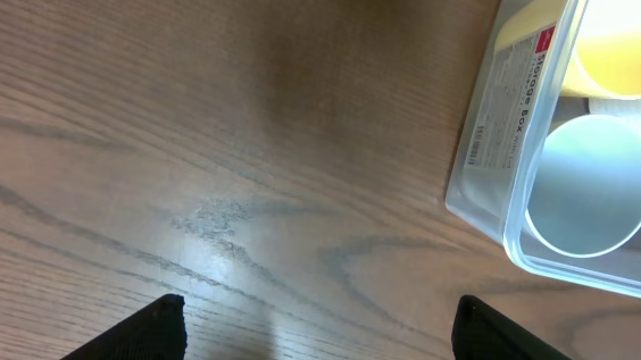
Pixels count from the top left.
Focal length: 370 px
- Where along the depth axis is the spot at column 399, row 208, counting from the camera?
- 27.5 centimeters
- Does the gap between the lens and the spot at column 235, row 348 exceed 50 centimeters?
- No
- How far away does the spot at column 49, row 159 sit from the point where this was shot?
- 24.1 centimeters
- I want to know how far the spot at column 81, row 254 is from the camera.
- 25.1 centimeters
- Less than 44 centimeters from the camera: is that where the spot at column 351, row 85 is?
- Yes
